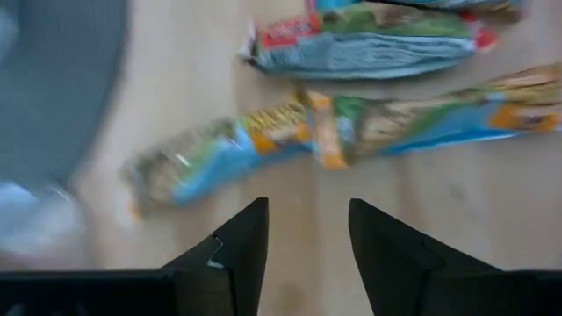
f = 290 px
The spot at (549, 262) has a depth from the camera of 15.9 centimeters.
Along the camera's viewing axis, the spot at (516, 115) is 15.2 centimeters out.
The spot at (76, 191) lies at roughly 18.7 centimeters from the camera.
